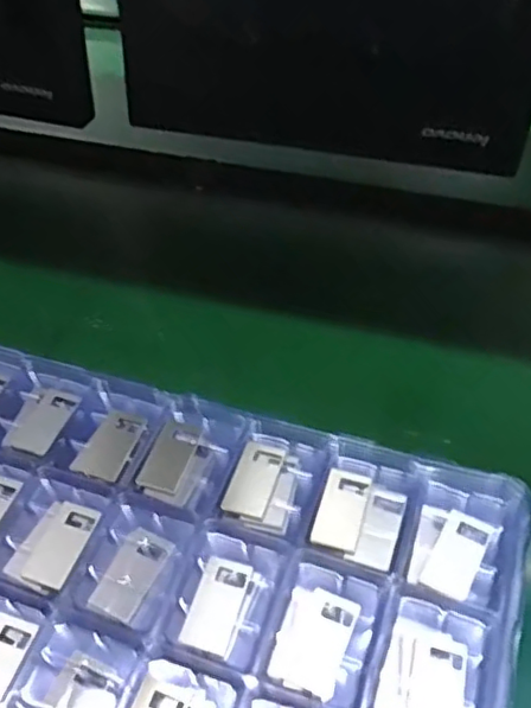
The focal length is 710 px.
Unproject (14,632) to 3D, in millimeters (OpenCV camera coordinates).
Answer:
(-112, 125, 305)

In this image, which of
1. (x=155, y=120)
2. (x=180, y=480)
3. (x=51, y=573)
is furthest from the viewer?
(x=155, y=120)

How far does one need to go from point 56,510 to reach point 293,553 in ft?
0.397

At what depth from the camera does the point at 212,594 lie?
322 mm

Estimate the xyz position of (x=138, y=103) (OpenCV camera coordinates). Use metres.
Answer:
(-0.126, -0.244, 0.706)

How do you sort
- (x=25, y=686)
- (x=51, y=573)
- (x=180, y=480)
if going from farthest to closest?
(x=180, y=480) > (x=51, y=573) > (x=25, y=686)

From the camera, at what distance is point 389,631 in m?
0.312

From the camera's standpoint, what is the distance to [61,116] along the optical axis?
0.725 meters

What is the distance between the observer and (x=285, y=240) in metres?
0.727

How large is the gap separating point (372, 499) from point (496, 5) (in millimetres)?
422

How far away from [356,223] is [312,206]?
0.155 feet

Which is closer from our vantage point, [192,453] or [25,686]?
[25,686]

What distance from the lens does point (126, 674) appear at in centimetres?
29.5

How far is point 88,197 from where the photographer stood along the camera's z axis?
0.795 m

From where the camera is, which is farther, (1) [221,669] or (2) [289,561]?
(2) [289,561]

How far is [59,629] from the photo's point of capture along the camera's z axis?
0.305 m

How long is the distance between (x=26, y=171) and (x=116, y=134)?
0.138 metres

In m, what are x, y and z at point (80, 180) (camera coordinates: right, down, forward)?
(-0.207, -0.191, 0.791)

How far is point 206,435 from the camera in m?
0.381

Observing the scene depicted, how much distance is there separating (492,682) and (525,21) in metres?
0.496

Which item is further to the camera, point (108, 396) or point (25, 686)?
point (108, 396)

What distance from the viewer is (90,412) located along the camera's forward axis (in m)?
0.391

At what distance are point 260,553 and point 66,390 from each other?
15.1 centimetres
